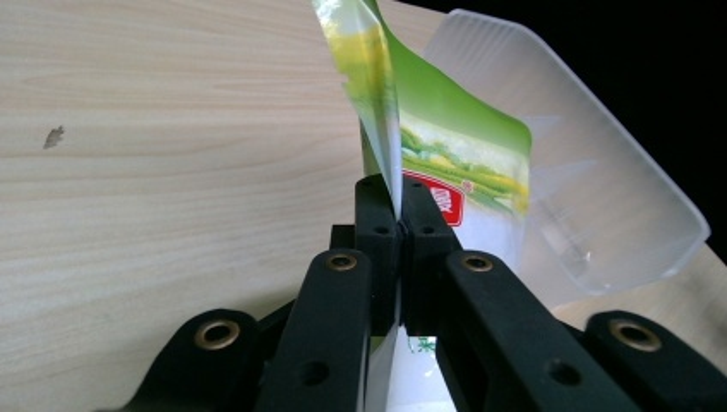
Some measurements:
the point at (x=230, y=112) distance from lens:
251 mm
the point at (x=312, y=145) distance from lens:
270 mm
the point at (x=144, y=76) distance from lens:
235 mm
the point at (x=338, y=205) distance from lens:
249 mm
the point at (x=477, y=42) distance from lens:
340 mm
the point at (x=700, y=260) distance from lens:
487 mm
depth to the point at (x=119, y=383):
146 mm
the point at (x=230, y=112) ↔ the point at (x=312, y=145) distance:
60 mm
